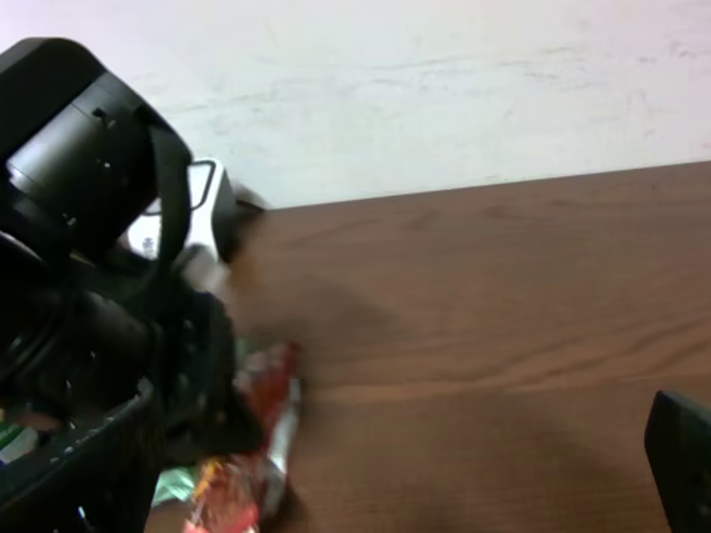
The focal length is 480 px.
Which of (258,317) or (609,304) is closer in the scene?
(609,304)

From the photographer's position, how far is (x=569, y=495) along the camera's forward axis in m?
0.237

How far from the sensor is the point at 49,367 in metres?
0.184

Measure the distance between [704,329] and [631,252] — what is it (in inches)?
4.38

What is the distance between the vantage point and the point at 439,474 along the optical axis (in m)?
0.264

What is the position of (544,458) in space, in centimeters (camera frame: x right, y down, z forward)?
(10.5, 10.7, 25.8)

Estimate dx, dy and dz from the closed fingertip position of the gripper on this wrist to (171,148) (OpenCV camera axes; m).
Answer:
(-0.077, -0.079, 0.093)

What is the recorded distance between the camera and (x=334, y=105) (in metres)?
0.551

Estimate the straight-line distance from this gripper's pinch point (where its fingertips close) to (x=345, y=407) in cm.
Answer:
23.2

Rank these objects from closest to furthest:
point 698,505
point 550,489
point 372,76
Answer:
point 698,505, point 550,489, point 372,76

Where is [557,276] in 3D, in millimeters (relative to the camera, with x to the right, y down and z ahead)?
(175, 8, 400)

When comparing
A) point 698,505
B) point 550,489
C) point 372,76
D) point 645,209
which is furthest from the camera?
point 372,76

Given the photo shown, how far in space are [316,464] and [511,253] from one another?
265 mm

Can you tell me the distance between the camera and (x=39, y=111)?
166 millimetres

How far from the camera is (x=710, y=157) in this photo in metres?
0.537

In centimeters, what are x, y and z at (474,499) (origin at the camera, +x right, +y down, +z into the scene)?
(6.3, 12.2, 24.7)

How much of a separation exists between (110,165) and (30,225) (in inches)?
1.26

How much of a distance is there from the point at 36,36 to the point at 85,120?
490 mm

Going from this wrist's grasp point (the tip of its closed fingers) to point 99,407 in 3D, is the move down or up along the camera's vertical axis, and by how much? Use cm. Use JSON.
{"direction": "down", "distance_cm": 2.2}

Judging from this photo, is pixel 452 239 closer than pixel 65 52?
No

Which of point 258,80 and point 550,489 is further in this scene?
point 258,80

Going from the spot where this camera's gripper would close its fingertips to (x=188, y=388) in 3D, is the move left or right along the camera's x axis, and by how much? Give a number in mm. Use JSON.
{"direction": "left", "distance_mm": 80}

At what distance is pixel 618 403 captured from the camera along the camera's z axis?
0.912 feet

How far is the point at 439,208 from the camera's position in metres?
0.550

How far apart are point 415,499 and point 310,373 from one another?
0.128 meters

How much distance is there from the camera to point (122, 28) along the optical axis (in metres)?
0.533

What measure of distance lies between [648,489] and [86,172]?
288 millimetres
